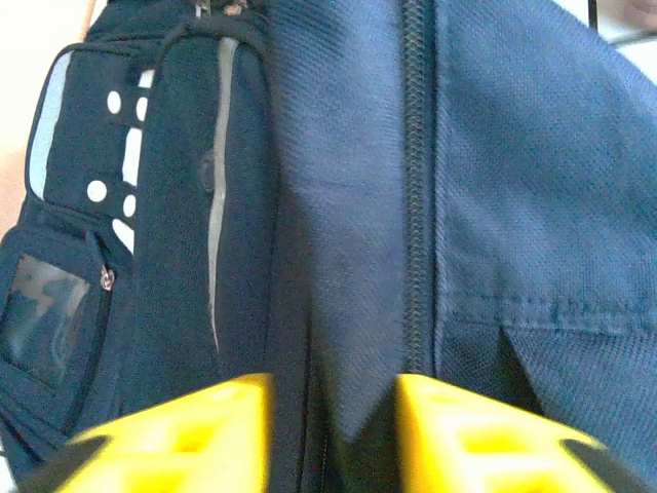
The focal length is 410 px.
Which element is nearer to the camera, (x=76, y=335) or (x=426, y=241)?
(x=426, y=241)

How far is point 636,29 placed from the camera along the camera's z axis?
0.692 ft

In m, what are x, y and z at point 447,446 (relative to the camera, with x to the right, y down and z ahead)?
(0.019, 0.031, 0.063)

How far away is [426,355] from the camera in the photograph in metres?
0.103

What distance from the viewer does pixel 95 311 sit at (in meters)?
0.267

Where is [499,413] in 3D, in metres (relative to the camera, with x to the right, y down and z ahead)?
(0.031, 0.029, 0.072)

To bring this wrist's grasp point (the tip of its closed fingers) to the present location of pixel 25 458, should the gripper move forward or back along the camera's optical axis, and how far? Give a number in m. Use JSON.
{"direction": "forward", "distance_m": 0.170}

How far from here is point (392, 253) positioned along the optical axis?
9.9 cm

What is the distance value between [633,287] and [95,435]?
0.376 feet

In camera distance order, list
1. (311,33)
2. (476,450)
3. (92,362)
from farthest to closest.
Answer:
(92,362) → (311,33) → (476,450)

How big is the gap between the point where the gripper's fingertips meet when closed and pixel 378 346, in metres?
0.016

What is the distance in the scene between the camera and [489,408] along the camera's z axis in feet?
0.243

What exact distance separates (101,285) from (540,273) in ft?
0.869

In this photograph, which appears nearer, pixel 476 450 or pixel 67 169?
pixel 476 450

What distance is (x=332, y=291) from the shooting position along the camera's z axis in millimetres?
93

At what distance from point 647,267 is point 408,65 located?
74mm

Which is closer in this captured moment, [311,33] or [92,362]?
[311,33]

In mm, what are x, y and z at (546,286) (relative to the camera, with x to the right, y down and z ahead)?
(55, 9, 100)

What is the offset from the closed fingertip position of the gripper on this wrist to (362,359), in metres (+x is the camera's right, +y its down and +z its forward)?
(0.007, -0.008, 0.001)

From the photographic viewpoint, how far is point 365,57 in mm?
95

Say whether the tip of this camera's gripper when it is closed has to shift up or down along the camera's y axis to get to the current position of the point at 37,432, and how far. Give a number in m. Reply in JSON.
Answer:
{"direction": "down", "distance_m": 0.085}

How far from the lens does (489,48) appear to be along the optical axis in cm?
9.8

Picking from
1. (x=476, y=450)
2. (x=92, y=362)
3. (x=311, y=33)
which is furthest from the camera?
(x=92, y=362)

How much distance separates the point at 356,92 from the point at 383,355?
0.063 m

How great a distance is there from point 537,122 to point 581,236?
0.099 feet

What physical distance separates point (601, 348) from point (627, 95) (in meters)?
0.061

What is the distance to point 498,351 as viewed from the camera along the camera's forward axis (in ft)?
0.308
